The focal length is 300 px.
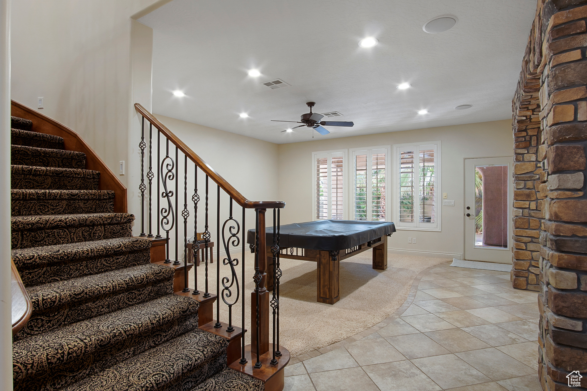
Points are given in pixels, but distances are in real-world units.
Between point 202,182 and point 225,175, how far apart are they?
683 millimetres

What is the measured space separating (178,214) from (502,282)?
5.18 meters

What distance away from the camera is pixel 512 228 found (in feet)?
17.7

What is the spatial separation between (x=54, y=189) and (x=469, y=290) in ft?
15.4

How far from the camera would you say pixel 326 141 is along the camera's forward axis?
739cm

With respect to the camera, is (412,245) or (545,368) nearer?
(545,368)

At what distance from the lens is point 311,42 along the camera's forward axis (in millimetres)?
2783

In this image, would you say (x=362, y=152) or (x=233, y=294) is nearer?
(x=233, y=294)

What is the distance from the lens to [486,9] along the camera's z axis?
90.0 inches

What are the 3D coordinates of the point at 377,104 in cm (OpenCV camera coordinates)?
(127, -138, 463)

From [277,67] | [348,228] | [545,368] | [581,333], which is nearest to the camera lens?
[581,333]

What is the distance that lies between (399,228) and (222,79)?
473cm

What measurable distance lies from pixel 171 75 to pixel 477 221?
5.75 metres

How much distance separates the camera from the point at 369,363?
2.24 meters

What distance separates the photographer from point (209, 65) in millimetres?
3289

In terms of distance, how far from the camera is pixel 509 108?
4.82 m

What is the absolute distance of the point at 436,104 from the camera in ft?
15.2

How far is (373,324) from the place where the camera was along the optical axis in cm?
292

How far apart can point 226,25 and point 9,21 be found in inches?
85.9

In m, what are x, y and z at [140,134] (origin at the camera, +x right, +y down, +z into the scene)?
(-1.33, -0.53, 2.63)

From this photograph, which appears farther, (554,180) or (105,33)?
(105,33)

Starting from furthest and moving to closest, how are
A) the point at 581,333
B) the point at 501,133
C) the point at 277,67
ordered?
the point at 501,133, the point at 277,67, the point at 581,333

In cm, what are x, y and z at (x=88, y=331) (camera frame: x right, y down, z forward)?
(-101, 68, 151)
